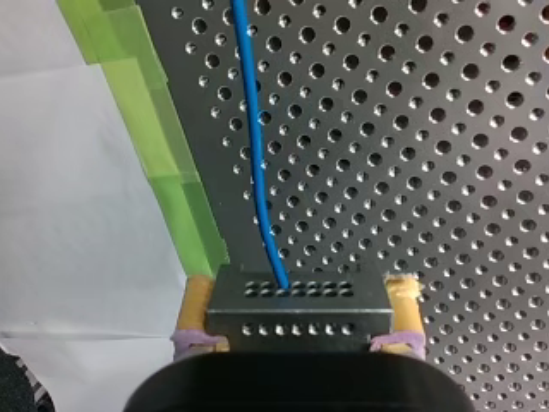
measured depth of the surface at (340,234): 34.8 centimeters
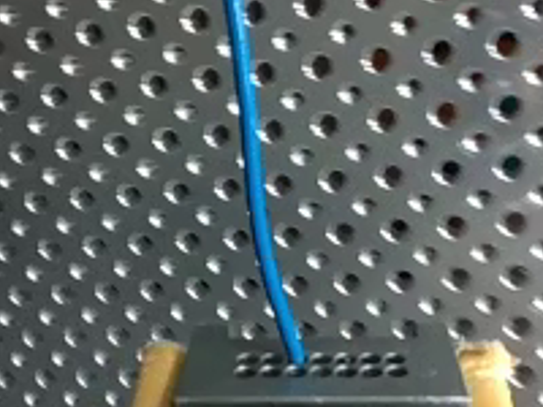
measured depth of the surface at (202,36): 28.3 centimeters
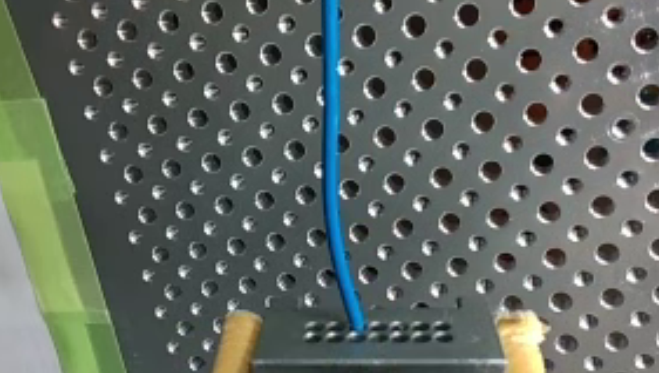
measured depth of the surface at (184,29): 29.8 centimeters
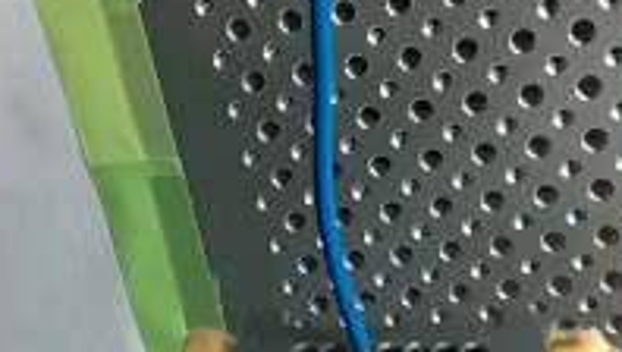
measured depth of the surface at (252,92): 35.8 centimeters
